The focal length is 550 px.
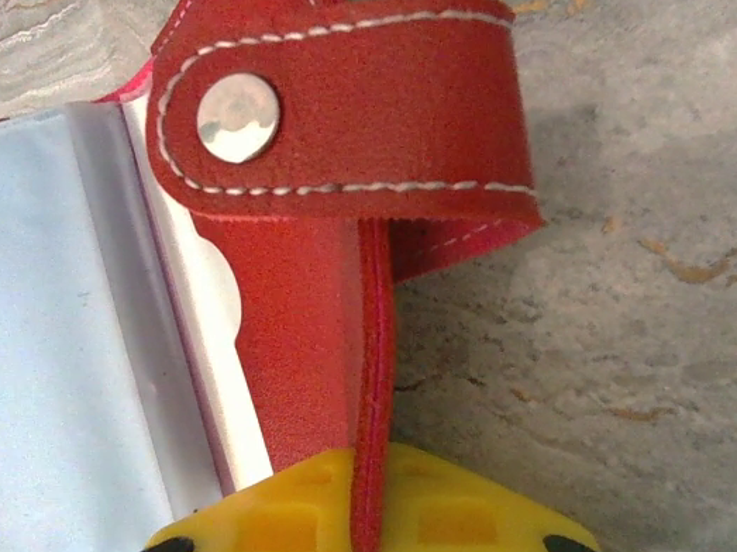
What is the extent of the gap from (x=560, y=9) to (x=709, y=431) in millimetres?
60

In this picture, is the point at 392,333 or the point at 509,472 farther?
the point at 509,472

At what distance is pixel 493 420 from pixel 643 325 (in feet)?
0.09

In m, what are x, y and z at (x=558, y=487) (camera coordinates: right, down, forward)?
(0.028, 0.031, 0.082)

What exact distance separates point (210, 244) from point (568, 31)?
0.236ft

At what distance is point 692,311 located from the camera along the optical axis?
7.1cm

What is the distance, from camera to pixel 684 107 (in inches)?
2.73

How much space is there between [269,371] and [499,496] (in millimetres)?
47

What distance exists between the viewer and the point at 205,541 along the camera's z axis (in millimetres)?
64

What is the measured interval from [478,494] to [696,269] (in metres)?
0.04

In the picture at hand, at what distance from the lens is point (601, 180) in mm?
75

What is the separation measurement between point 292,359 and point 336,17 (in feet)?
0.20

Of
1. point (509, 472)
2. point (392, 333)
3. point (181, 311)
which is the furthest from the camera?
point (181, 311)

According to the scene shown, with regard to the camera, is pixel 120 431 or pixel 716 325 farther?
pixel 120 431

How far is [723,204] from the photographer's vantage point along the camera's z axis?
6.8 centimetres

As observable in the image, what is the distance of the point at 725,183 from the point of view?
68mm

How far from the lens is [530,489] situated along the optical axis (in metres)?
0.08

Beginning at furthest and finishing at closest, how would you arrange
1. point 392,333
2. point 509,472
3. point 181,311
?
point 181,311, point 509,472, point 392,333

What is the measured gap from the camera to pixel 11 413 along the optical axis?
10.3 centimetres

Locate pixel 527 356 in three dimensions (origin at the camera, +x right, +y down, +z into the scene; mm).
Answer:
(24, 12, 82)

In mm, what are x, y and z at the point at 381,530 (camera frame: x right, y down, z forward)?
(1, 30, 66)

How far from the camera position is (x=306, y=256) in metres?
0.09

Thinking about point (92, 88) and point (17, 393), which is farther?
point (92, 88)
